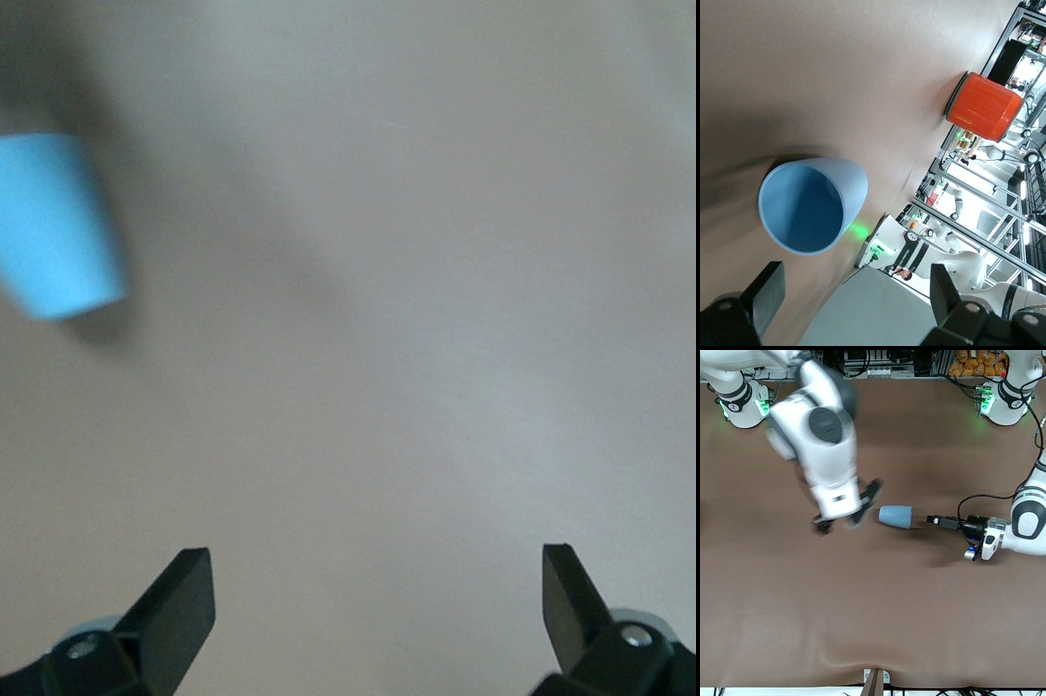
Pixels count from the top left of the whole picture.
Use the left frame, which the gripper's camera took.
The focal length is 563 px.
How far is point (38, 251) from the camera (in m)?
0.351
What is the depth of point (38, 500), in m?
0.423
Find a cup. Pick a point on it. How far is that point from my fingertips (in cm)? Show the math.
Where the fingertips would meet: at (378, 554), depth ≈ 16.4 cm
Cup: at (35, 218), depth ≈ 34.7 cm
Forward = object depth - fingertip depth = 34.7 - 16.4 = 18.3 cm
Right of the fingertips ≈ -22.6 cm
Down from the fingertips ≈ -14.2 cm
Distance = sqrt(forward^2 + right^2 + down^2) = sqrt(18.3^2 + (-22.6)^2 + (-14.2)^2) = 32.4 cm
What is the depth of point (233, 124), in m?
0.399
